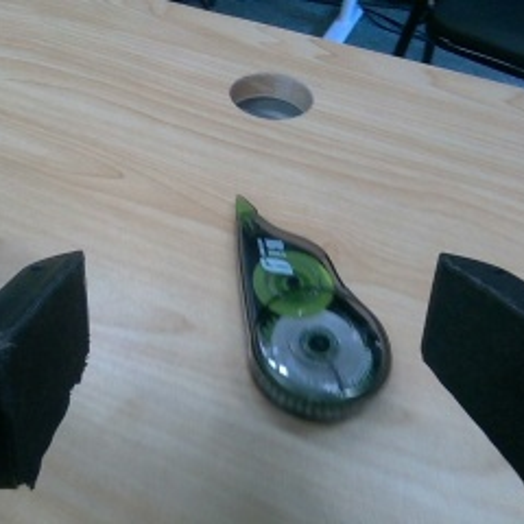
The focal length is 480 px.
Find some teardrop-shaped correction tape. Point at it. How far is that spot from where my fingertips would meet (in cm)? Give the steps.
Where the fingertips would meet: pixel (246, 289), depth ~ 11.2 cm
Teardrop-shaped correction tape: pixel (317, 335), depth ~ 16.6 cm
Ahead = object depth - fingertip depth = 16.6 - 11.2 = 5.4 cm
Right of the fingertips ~ 2.9 cm
Down from the fingertips ~ 1.9 cm
Total distance = sqrt(ahead**2 + right**2 + down**2) = sqrt(5.4**2 + 2.9**2 + 1.9**2) = 6.4 cm
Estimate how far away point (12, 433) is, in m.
0.068
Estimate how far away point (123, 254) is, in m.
0.204
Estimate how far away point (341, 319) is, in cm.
16.9
